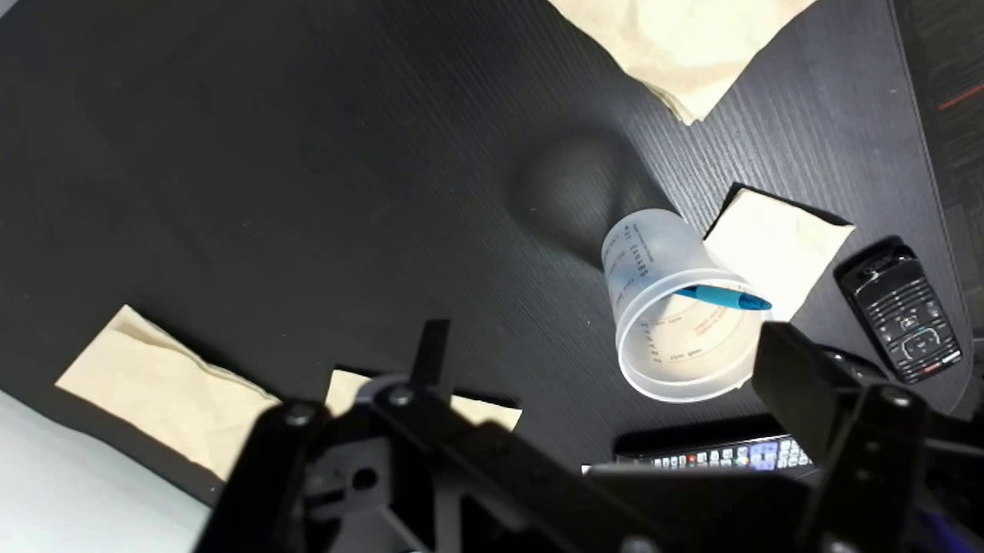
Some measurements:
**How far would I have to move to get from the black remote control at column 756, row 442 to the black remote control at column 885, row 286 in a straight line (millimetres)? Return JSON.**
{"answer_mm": 177}

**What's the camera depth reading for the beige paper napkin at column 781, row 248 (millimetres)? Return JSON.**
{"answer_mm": 421}

